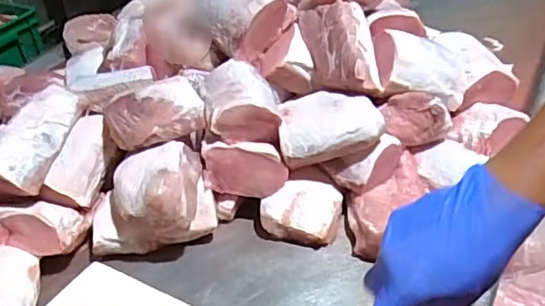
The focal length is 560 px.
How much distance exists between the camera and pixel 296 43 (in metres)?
0.93

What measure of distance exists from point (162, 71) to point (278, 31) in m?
0.23

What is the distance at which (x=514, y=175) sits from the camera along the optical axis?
399mm

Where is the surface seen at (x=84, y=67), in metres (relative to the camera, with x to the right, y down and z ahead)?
(-0.370, -0.168, 1.110)

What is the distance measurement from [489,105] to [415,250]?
59.2 centimetres

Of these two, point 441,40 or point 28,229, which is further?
point 441,40

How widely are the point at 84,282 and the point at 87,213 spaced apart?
316 millimetres

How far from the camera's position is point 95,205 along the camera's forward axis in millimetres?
884

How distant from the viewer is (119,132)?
0.83 metres

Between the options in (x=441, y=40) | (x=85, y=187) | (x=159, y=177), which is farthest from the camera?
(x=441, y=40)

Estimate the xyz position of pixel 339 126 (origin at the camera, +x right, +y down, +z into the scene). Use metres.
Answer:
(0.096, -0.038, 0.812)

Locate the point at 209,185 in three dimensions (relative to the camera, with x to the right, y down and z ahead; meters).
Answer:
(-0.095, 0.049, 0.845)

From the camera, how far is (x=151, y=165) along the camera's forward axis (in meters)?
0.80

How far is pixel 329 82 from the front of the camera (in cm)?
87.7

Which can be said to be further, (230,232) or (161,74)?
(161,74)

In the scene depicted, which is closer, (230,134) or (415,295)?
(415,295)

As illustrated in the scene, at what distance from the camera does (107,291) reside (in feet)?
1.83

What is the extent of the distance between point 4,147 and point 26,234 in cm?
12.9

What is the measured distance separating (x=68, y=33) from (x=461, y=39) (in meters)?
0.95

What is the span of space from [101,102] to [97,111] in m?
0.01

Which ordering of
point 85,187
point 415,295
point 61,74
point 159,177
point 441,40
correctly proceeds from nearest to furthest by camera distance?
point 415,295 < point 159,177 < point 85,187 < point 441,40 < point 61,74

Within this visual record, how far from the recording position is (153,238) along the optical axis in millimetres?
821

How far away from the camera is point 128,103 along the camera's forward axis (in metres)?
0.82
